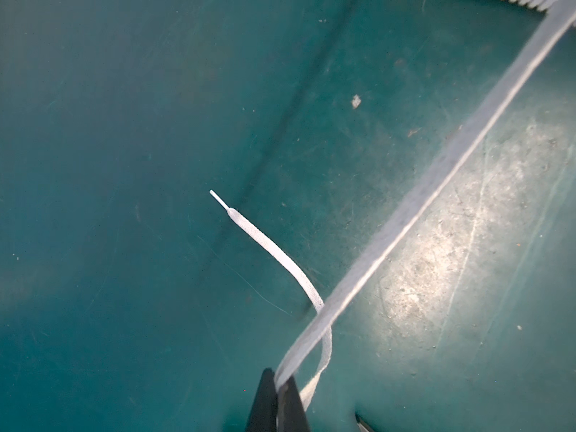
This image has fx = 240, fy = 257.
point <400, 69> or point <170, 189> farther away: point <170, 189>
depth reading for point <289, 94> (centimetres): 16
point <169, 143> depth estimate (centimetres): 18
